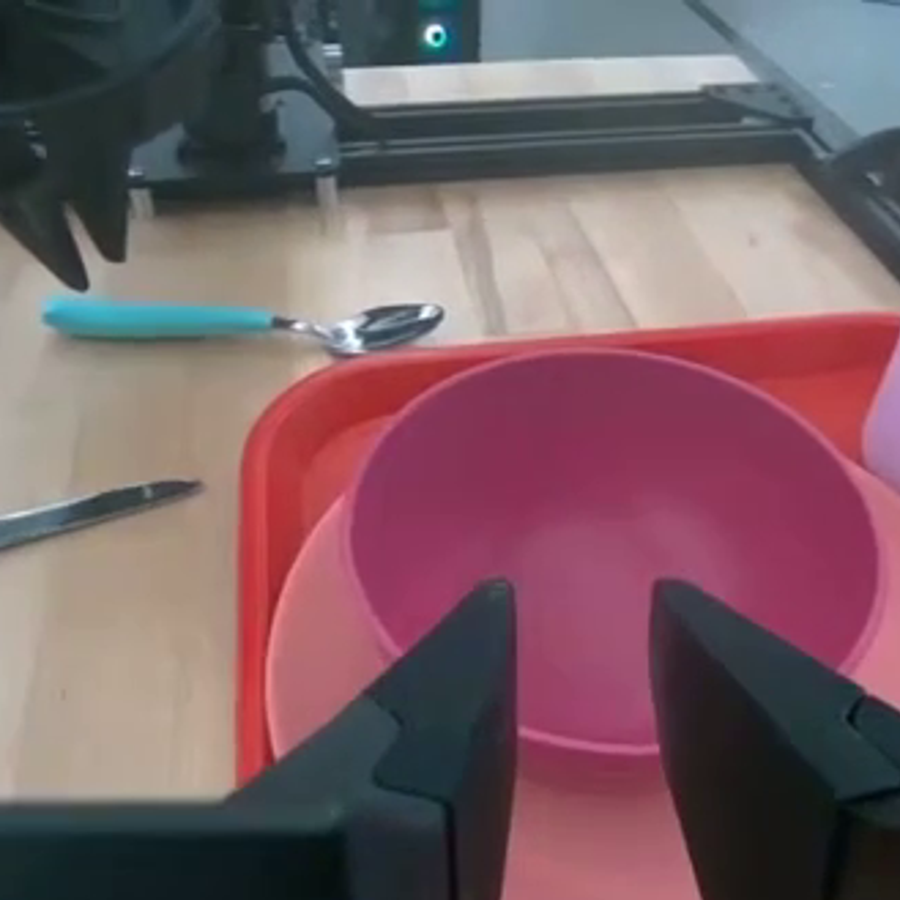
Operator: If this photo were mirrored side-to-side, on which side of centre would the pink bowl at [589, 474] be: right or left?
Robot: Left
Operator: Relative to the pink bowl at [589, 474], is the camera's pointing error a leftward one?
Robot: Yes
